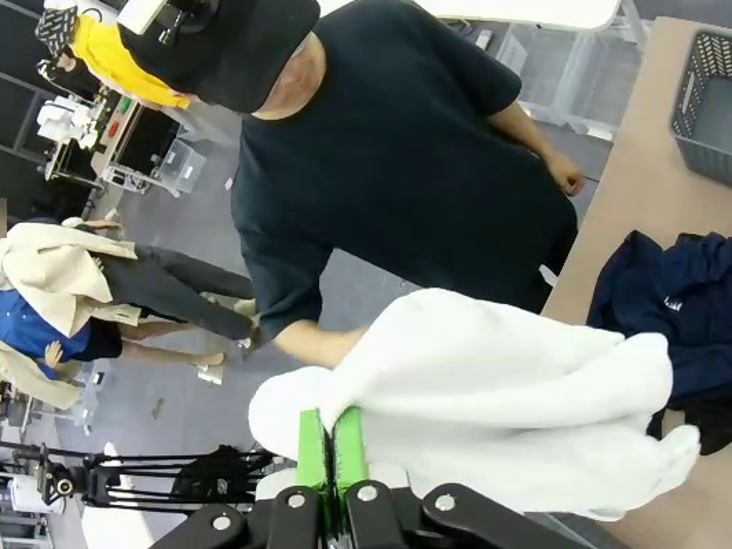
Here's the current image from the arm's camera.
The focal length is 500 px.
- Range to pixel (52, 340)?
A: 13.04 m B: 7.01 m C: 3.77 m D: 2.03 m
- D
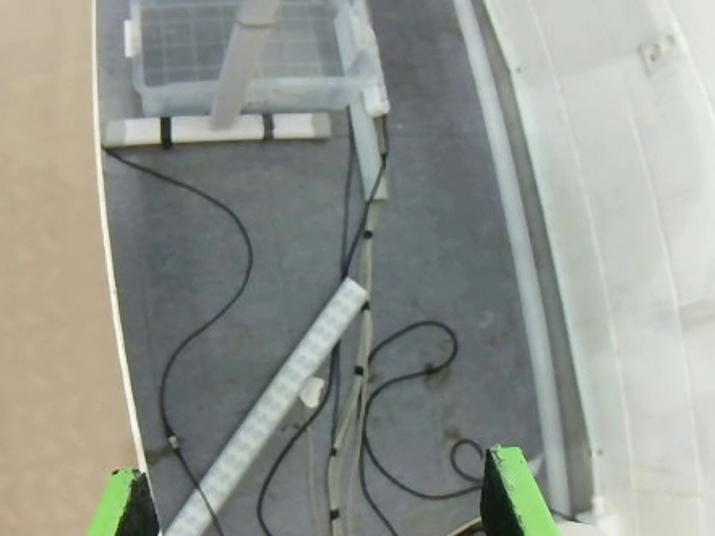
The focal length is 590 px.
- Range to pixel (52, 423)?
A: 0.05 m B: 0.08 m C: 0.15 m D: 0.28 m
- D
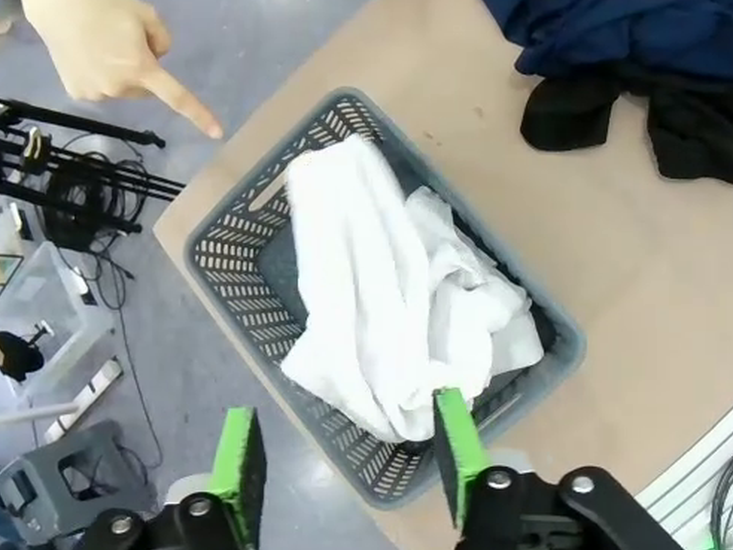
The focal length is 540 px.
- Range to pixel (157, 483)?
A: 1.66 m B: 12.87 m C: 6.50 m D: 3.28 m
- A
